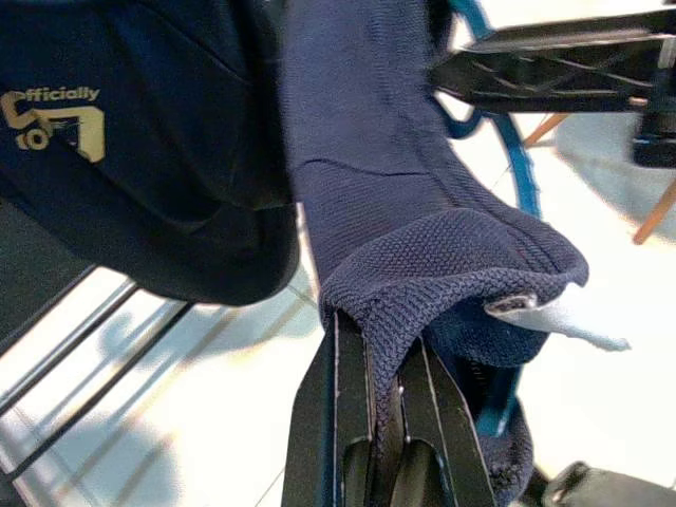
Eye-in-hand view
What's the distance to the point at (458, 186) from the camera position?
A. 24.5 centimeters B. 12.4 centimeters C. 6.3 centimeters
B
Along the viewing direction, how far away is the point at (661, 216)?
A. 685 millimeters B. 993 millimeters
B
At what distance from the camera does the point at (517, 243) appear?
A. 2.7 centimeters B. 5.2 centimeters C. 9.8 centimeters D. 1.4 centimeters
C
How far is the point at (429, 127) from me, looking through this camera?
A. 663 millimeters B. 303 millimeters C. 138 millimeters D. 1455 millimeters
C
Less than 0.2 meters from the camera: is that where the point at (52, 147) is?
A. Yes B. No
B
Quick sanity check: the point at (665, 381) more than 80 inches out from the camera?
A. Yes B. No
B
